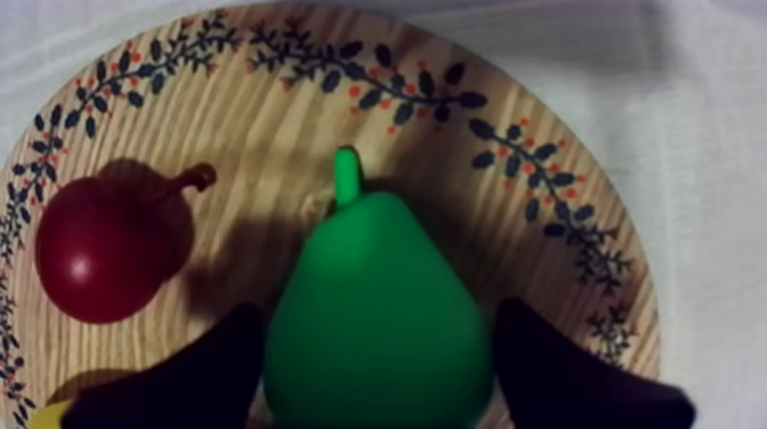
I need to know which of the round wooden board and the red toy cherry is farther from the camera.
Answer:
round wooden board
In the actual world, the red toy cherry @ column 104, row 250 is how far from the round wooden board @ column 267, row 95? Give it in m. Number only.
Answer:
0.070
